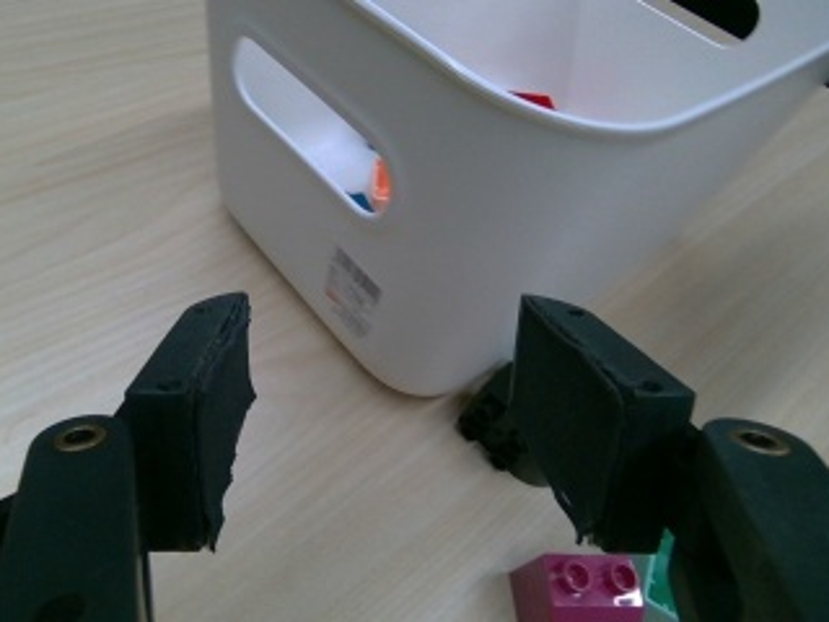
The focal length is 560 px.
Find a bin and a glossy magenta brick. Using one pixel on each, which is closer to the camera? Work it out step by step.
Bin: pixel (555, 120), depth ≈ 11.9 cm
Glossy magenta brick: pixel (571, 589), depth ≈ 17.8 cm
Comparison: 11.9 < 17.8
Answer: bin
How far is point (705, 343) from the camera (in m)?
0.289
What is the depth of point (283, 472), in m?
0.217
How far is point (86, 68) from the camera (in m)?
0.349
